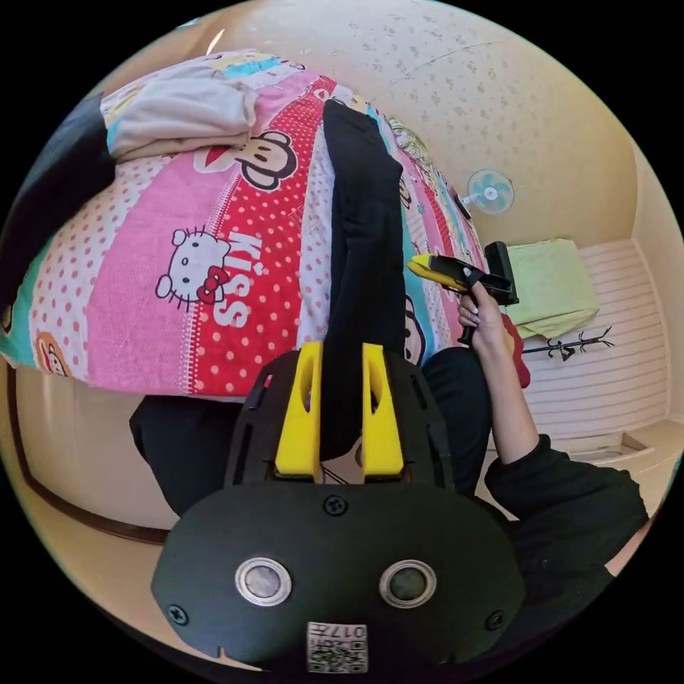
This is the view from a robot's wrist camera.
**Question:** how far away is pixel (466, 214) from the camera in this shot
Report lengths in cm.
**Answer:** It's about 109.1 centimetres away.

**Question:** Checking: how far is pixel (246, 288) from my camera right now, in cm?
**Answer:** Somewhere near 18.5 centimetres.

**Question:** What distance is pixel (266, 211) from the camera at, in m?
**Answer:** Close to 0.211 metres.

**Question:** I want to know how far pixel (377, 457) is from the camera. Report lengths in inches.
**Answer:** About 2.6 inches.

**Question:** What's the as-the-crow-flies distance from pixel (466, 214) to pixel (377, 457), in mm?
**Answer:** About 1669 millimetres apart.

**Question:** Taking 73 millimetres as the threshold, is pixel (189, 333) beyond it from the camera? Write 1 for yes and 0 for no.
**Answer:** 1

